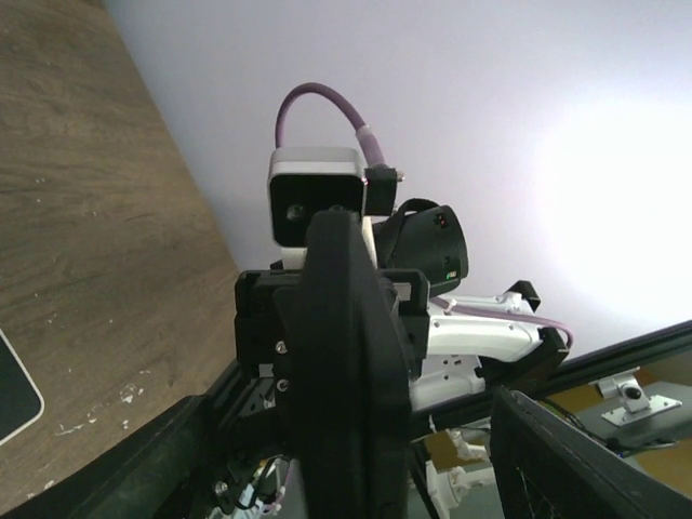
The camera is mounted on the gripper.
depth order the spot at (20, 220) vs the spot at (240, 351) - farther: spot at (20, 220)
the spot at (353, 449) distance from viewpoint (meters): 0.071
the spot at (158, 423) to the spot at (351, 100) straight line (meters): 0.762
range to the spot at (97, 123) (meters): 0.577
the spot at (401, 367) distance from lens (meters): 0.073
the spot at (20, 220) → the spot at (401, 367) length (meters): 0.471
